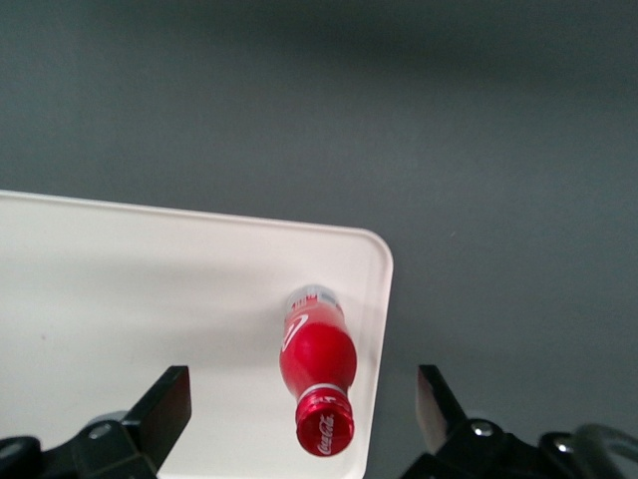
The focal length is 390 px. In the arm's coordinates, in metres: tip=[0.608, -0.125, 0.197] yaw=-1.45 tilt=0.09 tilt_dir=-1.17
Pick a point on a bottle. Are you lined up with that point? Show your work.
Bottle: pixel (319, 364)
Where the gripper would land: (296, 277)
Offset right in the image: about 0.010 m
Offset up in the image: about -0.016 m
Image right, in the arm's axes = (cos(yaw), sin(yaw)) = (cos(-1.45), sin(-1.45)) = (0.121, -0.993)
Image up, in the arm's axes = (-sin(yaw), cos(yaw)) = (0.993, 0.121)
Move = offset right * image right + offset up * image up = 0.010 * (0.121, -0.993) + (-0.016) * (0.993, 0.121) = (-0.015, -0.012) m
Goal = tip + move = (0.608, -0.125) + (-0.015, -0.012) = (0.593, -0.137) m
Distance to move = sqrt((-0.015)^2 + (-0.012)^2) = 0.019 m
Lined up (within 0.02 m)? 0.019 < 0.02, so yes
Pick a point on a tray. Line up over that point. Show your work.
Tray: pixel (150, 299)
Where the gripper would land: (296, 277)
Offset right in the image: about -0.130 m
Offset up in the image: about -0.015 m
Image right, in the arm's axes = (cos(yaw), sin(yaw)) = (cos(-1.45), sin(-1.45)) = (0.121, -0.993)
Image up, in the arm's axes = (-sin(yaw), cos(yaw)) = (0.993, 0.121)
Move = offset right * image right + offset up * image up = -0.130 * (0.121, -0.993) + (-0.015) * (0.993, 0.121) = (-0.031, 0.127) m
Goal = tip + move = (0.608, -0.125) + (-0.031, 0.127) = (0.577, 0.002) m
Distance to move = sqrt((-0.031)^2 + 0.127^2) = 0.131 m
Lined up before the move (within 0.02 m)? 0.131 >= 0.02, so no
